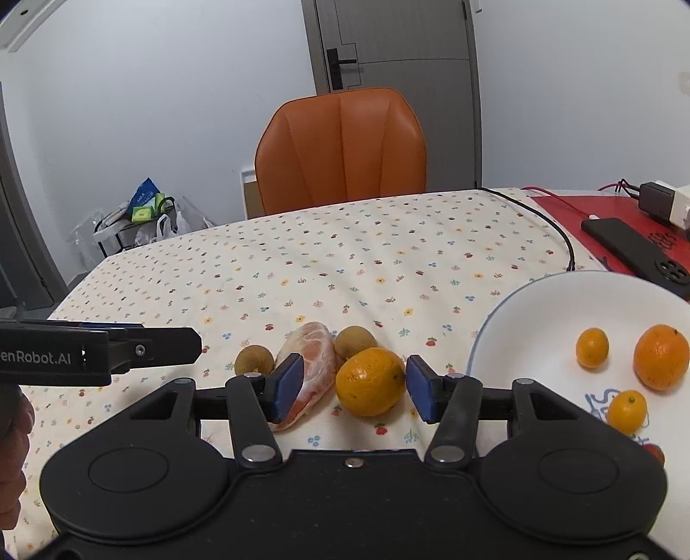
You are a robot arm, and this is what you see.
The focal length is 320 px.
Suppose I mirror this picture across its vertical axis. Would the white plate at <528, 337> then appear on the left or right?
left
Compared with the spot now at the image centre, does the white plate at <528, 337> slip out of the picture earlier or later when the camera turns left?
earlier
